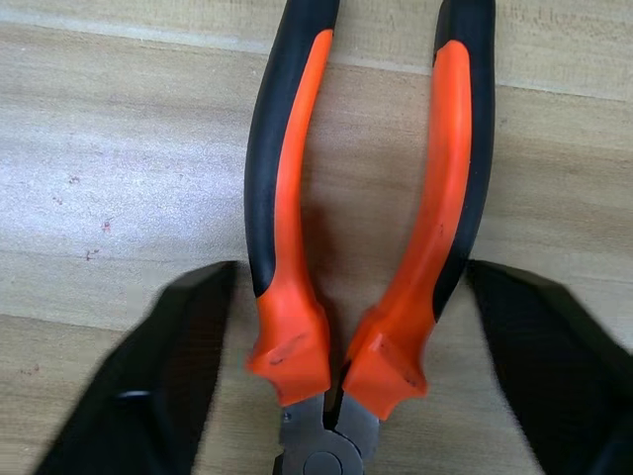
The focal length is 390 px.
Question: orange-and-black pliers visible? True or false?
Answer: True

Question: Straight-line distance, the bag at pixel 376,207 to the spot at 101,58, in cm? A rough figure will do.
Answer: Not in frame

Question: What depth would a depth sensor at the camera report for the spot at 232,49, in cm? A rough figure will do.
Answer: 10

